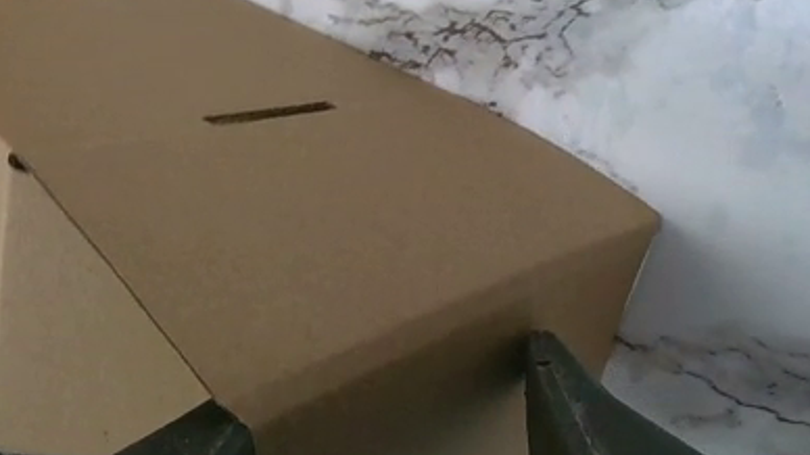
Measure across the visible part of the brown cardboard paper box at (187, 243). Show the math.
Physical size: about 12.1 cm
Edges: (0, 447), (361, 56)
Size in pixels = sqrt((361 - 0)^2 + (447 - 56)^2) = 532 px
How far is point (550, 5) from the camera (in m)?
0.17
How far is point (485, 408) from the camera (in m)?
0.15
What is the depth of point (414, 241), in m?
0.14
